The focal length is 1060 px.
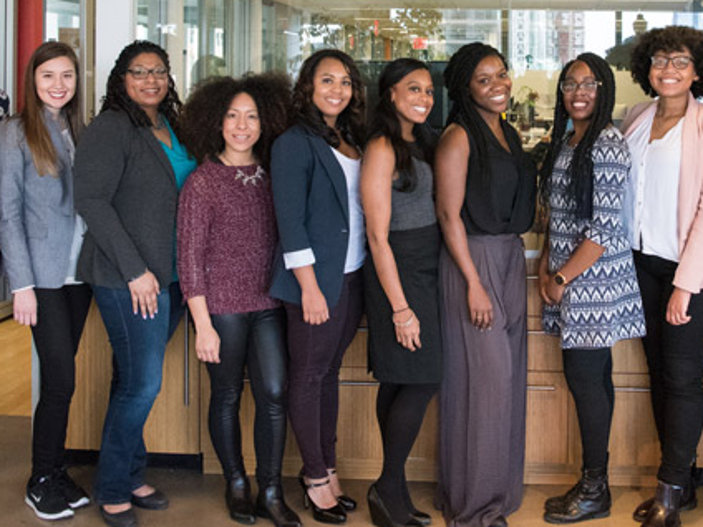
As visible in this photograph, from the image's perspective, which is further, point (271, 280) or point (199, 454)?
point (199, 454)

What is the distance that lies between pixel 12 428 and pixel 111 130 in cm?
219

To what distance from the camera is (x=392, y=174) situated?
333cm

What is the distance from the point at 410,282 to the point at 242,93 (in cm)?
81

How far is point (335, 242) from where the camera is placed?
3395 millimetres

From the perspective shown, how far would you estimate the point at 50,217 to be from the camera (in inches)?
146

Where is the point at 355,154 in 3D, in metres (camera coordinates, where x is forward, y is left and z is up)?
(3.52, -0.02, 0.36)

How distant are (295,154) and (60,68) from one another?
3.04 ft

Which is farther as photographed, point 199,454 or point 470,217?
point 199,454

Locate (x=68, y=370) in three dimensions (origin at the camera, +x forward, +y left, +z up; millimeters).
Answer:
(3832, 965, -368)

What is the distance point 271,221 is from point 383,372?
0.62 metres

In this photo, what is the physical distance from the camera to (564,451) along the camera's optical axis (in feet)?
13.1

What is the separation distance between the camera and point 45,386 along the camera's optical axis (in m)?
3.84

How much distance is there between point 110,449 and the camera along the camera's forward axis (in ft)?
12.5

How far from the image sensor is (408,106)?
3366 mm

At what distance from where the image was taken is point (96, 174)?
11.5ft

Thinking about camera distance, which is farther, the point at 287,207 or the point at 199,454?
the point at 199,454

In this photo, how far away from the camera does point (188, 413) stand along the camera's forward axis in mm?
4288

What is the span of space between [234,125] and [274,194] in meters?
0.28

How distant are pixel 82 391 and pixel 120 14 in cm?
155

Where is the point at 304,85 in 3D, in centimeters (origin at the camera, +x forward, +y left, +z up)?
(344, 15, 57)
